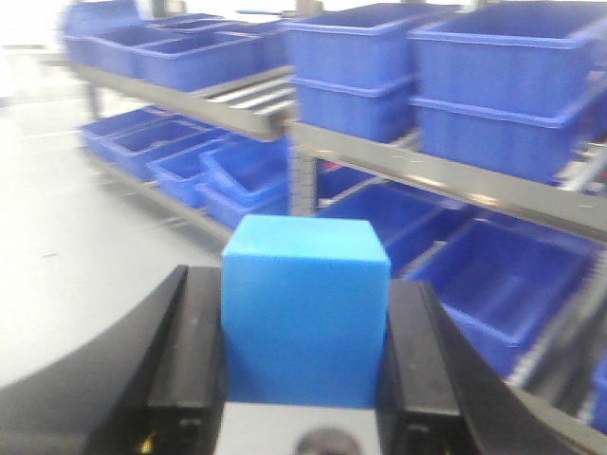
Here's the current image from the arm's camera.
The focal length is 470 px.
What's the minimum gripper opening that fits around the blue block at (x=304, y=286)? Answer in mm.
33 mm
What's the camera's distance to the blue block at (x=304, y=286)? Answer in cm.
9.4 cm
